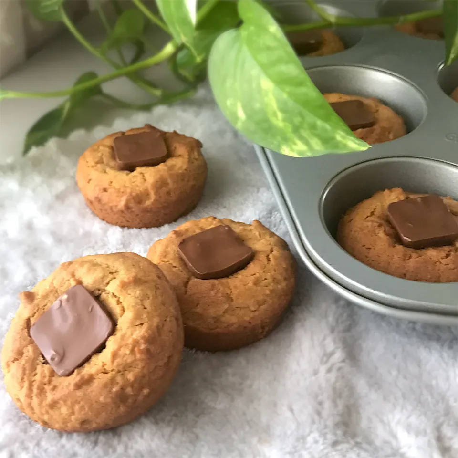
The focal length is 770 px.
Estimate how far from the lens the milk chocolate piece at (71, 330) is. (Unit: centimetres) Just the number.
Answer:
31.7
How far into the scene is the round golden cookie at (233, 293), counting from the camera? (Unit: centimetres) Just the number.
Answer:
34.0
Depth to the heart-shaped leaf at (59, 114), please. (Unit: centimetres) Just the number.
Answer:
44.1
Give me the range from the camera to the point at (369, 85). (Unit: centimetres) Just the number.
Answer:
43.3
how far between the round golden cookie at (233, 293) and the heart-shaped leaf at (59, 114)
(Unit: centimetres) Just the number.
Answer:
17.0
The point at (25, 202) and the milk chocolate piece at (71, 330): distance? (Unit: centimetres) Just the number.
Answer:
11.3
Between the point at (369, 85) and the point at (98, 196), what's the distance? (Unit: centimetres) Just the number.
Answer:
16.6
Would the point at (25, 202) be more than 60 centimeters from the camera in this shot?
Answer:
no
